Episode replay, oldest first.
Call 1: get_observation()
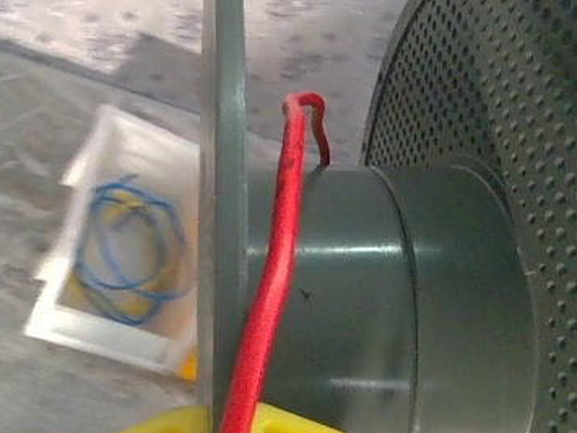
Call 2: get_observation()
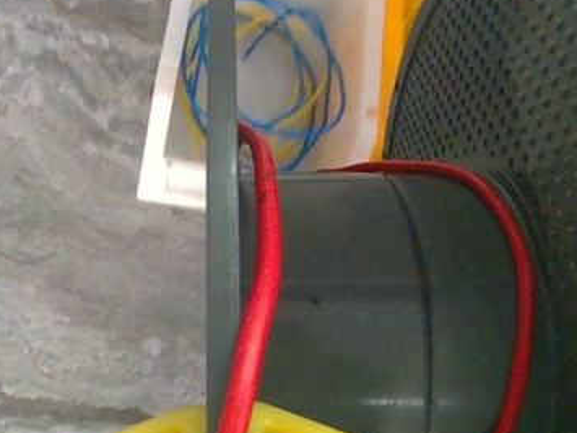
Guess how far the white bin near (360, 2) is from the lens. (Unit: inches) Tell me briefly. Estimated at 15.3 inches.
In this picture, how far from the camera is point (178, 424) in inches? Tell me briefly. Close to 3.2 inches.
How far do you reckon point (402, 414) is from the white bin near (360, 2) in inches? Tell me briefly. 12.3 inches
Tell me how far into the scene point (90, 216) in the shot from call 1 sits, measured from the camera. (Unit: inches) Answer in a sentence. Its depth is about 20.6 inches.
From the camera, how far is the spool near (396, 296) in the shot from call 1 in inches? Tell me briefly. Close to 5.3 inches.
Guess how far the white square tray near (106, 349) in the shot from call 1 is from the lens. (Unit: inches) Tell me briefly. 18.2 inches.
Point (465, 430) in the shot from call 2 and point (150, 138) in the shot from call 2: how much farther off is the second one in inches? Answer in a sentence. Depth difference is 8.2 inches.
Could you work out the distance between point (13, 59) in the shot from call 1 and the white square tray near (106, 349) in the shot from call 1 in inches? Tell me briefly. Looks like 11.1 inches.
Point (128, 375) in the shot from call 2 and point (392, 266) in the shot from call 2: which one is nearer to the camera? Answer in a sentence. Point (392, 266) in the shot from call 2 is closer.
